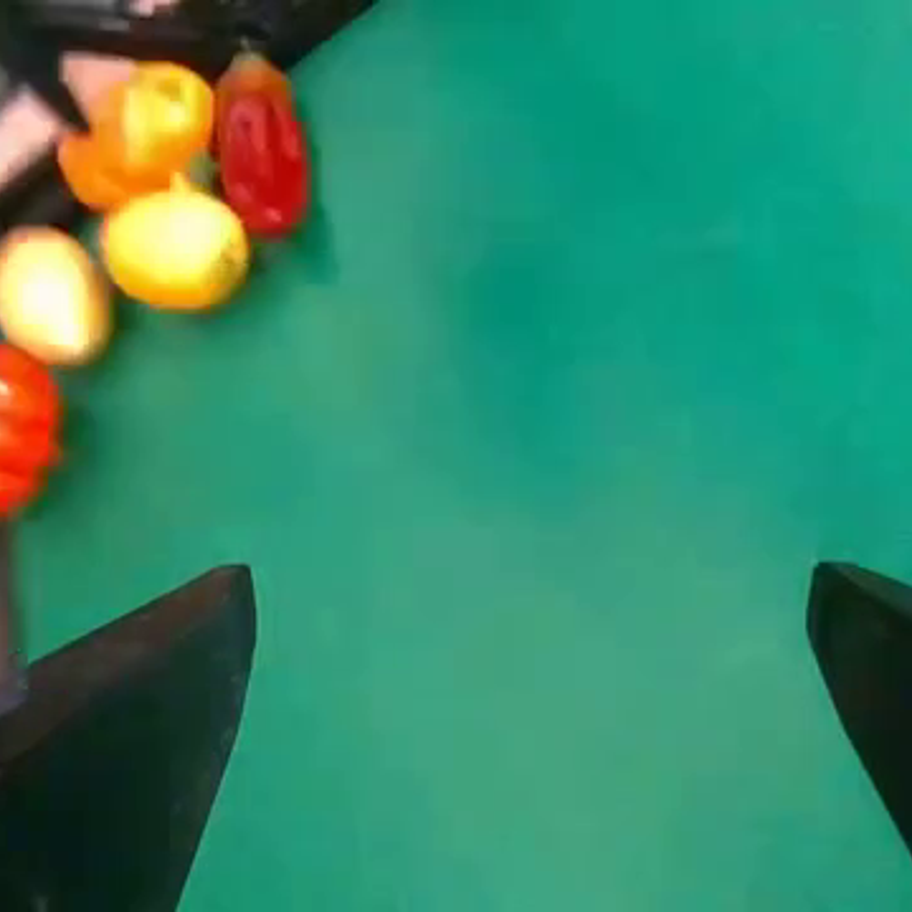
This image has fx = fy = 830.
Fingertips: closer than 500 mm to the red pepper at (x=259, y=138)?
Yep
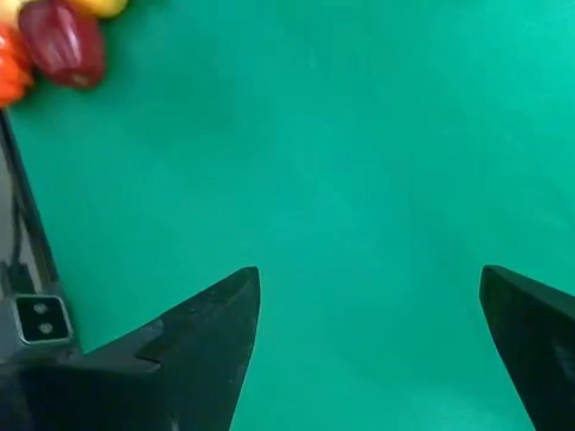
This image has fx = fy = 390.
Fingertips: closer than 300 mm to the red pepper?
Nope
